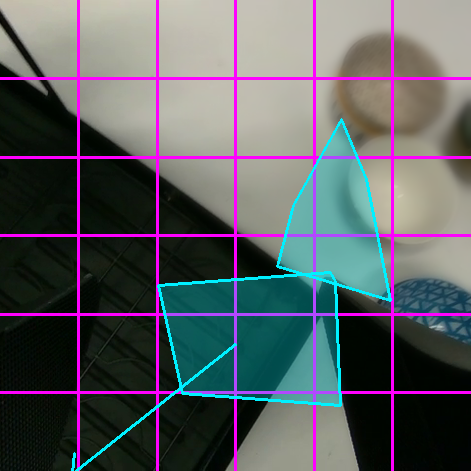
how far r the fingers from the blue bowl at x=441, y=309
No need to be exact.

32 centimeters.

